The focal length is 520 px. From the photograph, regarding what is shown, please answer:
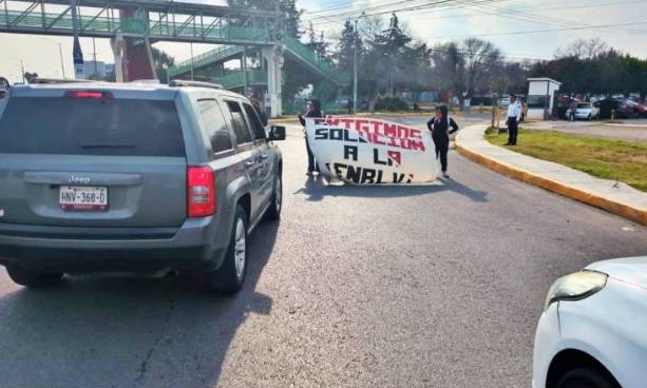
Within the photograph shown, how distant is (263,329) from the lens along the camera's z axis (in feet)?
13.4

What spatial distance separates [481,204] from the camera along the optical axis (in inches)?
355

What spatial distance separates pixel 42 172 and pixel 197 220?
3.96ft

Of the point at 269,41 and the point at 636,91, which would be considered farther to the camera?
the point at 636,91

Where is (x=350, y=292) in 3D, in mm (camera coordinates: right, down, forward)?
(258, 928, 4852)

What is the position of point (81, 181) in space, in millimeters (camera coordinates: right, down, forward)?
(-1815, -91, 3871)

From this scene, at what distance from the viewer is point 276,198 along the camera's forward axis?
24.6 feet

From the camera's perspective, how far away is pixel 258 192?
230 inches

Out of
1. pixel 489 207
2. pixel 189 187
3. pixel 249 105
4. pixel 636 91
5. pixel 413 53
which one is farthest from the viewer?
pixel 413 53

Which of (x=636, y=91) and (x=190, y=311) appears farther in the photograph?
(x=636, y=91)

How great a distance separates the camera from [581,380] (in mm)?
2207

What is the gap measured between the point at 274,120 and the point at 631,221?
35.8 metres

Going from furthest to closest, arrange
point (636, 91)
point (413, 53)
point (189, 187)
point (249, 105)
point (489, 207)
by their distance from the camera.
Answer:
point (413, 53)
point (636, 91)
point (489, 207)
point (249, 105)
point (189, 187)

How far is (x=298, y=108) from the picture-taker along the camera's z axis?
2307 inches

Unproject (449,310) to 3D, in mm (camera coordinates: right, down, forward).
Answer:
(1082, 1005, 4441)

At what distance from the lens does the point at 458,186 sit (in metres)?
10.9

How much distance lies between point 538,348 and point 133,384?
242 centimetres

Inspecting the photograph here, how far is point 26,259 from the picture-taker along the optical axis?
13.0 ft

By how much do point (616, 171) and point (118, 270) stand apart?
11.4 metres

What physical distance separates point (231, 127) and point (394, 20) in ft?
263

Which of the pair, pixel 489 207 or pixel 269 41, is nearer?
pixel 489 207

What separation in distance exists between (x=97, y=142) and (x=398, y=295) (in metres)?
2.89

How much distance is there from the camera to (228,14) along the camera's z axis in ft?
147
